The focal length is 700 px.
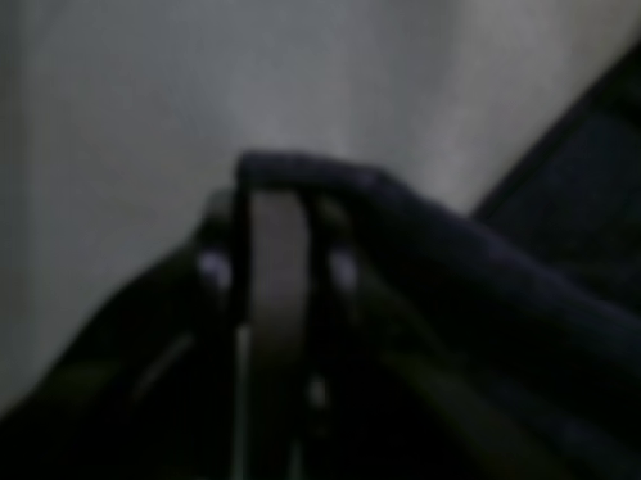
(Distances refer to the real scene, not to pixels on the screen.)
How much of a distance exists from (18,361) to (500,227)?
15.2 centimetres

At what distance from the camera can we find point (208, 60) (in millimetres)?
224

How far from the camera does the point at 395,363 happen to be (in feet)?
0.265

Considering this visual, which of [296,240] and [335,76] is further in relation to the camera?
[335,76]

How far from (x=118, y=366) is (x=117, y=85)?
16.6 centimetres

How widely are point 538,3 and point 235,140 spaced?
4.07 inches

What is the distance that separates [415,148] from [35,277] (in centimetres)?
12.5

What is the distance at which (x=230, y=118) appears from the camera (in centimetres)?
22.1

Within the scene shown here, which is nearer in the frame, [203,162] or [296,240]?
[296,240]

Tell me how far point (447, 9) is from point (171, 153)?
0.098 meters

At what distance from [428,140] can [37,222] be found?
0.124 m

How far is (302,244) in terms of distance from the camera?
0.333 ft

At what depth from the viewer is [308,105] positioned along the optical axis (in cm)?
22.2

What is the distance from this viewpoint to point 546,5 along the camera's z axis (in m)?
0.228

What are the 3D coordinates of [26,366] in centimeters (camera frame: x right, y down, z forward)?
(-9.1, 3.9, 20.6)

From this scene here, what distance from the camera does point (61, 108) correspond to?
0.722 ft

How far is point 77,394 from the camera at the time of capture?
0.070 m

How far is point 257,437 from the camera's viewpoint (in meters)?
0.101

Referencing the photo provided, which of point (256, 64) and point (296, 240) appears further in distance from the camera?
point (256, 64)

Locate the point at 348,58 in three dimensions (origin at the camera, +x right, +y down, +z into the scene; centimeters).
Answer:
(0.8, -5.7, 22.4)

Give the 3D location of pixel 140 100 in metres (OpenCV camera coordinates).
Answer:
(-0.058, -0.044, 0.221)
